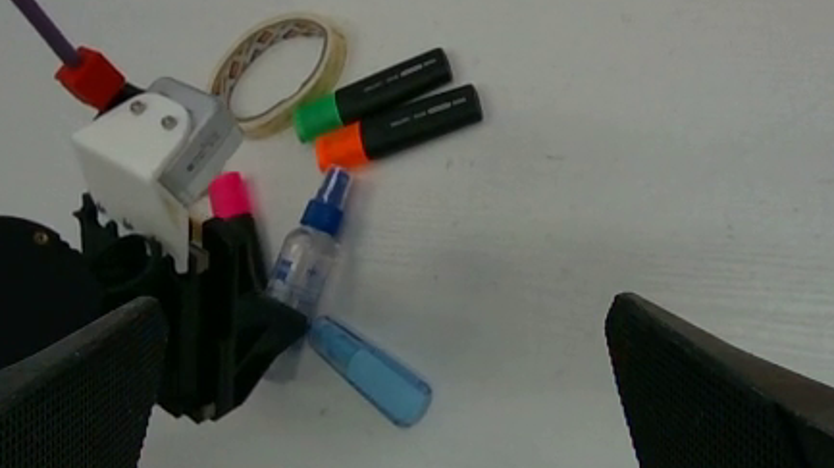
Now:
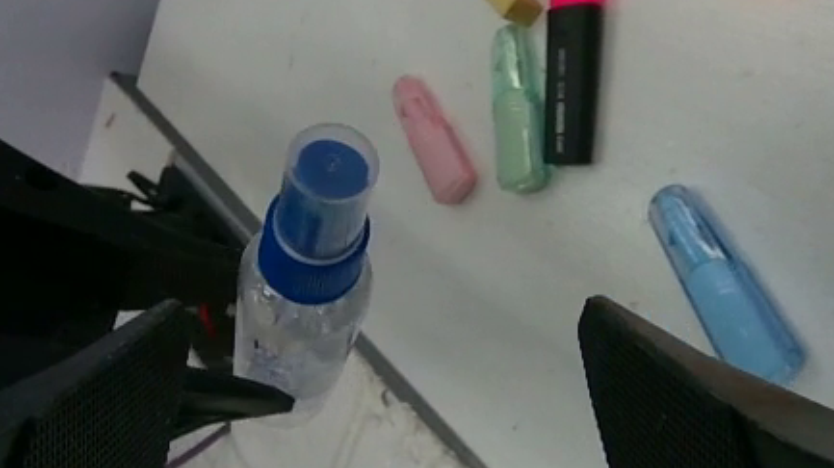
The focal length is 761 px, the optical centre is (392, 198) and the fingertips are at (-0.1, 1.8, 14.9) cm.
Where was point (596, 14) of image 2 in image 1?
[249, 219]
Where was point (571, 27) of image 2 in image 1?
[238, 227]
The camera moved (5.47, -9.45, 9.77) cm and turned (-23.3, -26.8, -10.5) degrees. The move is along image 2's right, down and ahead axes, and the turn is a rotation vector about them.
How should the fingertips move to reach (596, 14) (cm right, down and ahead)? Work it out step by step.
Same point in image 1: (249, 219)
Lens distortion: small
Corrected for the turn = (249, 219) rotated by (23.3, 26.8, 10.5) degrees = (649, -108)
Shift in y = -108 - 14 = -122 px
Pixels from centre = -108 - 198 = -306 px
Depth = (focal length × move down - pixels from centre × move ahead) / shift = (761 × (-9.45) - (-306) × 9.77) / (-122) = (-7191.45 - (-2989.62)) / (-122) = -4201.83 / (-122) = 34.4 cm
Right of the camera = (x - centre x) × depth / focal length = (596 - 392) × 34.4 / 761 = 9.2 cm
Down from the camera = (y - centre y) × depth / focal length = (14 - 198) × 34.4 / 761 = -8.3 cm
Offset = (right, down, depth) - fingertips = (9.2, -8.3, 34.4) - (-0.1, 1.8, 14.9) = (9.3, -10.1, 19.5) cm
Would closing now pinch that exact spot? no
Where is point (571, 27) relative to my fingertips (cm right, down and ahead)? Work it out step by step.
Same point in image 1: (238, 227)
Lens distortion: small
Corrected for the turn = (238, 227) rotated by (23.3, 26.8, 10.5) degrees = (635, -99)
Shift in y = -99 - 27 = -126 px
Pixels from centre = -99 - 198 = -297 px
Depth = (focal length × move down - pixels from centre × move ahead) / shift = (761 × (-9.45) - (-297) × 9.77) / (-126) = (-7191.45 - (-2901.69)) / (-126) = -4289.76 / (-126) = 34.0 cm
Right of the camera = (x - centre x) × depth / focal length = (571 - 392) × 34.0 / 761 = 8.0 cm
Down from the camera = (y - centre y) × depth / focal length = (27 - 198) × 34.0 / 761 = -7.6 cm
Offset = (right, down, depth) - fingertips = (8.0, -7.6, 34.0) - (-0.1, 1.8, 14.9) = (8.1, -9.4, 19.1) cm
Would closing now pinch that exact spot? no
